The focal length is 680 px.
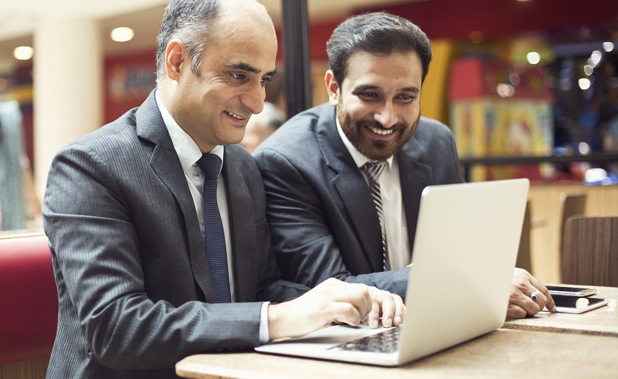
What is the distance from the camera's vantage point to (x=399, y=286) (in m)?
1.57

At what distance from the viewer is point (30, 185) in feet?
12.8

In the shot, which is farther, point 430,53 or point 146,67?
point 146,67

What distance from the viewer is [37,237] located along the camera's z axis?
5.34 ft

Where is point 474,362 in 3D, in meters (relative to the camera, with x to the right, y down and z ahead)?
(0.25, 0.26, 1.03)

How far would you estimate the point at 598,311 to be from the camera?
1.43 m

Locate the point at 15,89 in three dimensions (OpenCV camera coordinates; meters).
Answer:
(-2.56, -0.88, 5.91)

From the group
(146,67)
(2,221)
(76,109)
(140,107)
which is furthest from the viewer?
(146,67)

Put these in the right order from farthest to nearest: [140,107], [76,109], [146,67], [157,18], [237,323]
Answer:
[146,67] → [76,109] → [157,18] → [140,107] → [237,323]

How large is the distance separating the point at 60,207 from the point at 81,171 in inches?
3.3

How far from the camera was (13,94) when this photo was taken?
19.6 ft

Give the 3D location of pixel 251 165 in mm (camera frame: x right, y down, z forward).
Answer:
(-151, -63, 1800)

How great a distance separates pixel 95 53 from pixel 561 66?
4.28 meters

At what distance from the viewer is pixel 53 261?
136 cm

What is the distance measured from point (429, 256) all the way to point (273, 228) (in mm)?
907

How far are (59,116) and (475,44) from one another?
3797mm

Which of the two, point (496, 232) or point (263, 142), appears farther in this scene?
point (263, 142)

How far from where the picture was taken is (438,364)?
3.34 feet

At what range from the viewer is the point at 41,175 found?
602 centimetres

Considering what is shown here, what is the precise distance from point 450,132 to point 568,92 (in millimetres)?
4198

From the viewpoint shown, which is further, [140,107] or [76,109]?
[76,109]

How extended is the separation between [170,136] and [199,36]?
23cm

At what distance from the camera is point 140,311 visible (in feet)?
3.76
